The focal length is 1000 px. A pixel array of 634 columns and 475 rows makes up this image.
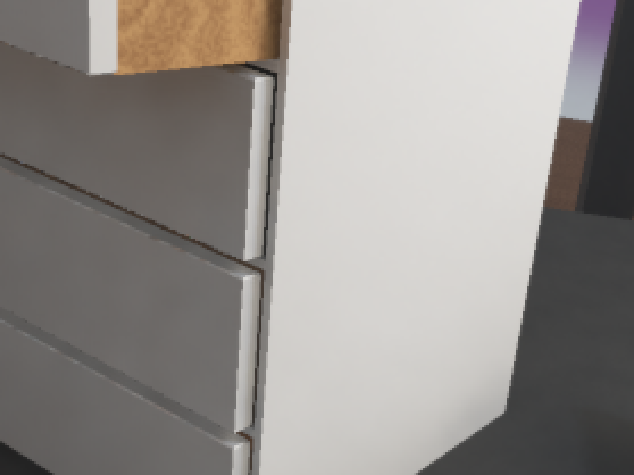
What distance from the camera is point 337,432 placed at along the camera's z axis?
0.600 metres

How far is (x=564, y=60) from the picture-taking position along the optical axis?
66.5cm

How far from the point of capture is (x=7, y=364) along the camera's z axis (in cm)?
66.7

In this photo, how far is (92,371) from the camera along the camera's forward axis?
24.04 inches

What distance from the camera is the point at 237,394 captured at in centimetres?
53.2

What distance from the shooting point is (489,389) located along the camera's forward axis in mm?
741

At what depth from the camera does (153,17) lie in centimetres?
42.2
